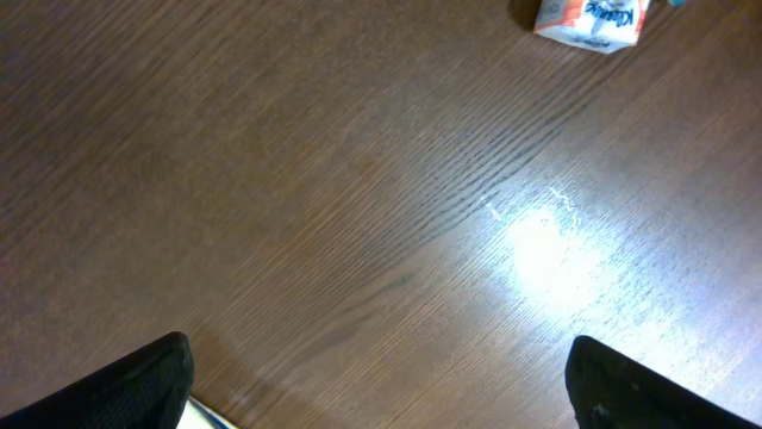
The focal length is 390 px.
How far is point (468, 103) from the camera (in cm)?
23.3
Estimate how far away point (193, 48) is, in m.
0.196
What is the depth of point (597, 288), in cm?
28.4
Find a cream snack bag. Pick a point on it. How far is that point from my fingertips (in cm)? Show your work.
Where the fingertips would meet: at (376, 355), depth ≈ 9.5 cm
Cream snack bag: at (591, 24), depth ≈ 20.4 cm
Forward = object depth - fingertip depth = 20.4 - 9.5 = 10.9 cm
Right of the fingertips ≈ 11.4 cm
Down from the fingertips ≈ -13.6 cm
Straight-line distance = sqrt(forward^2 + right^2 + down^2) = sqrt(10.9^2 + 11.4^2 + (-13.6)^2) = 20.8 cm
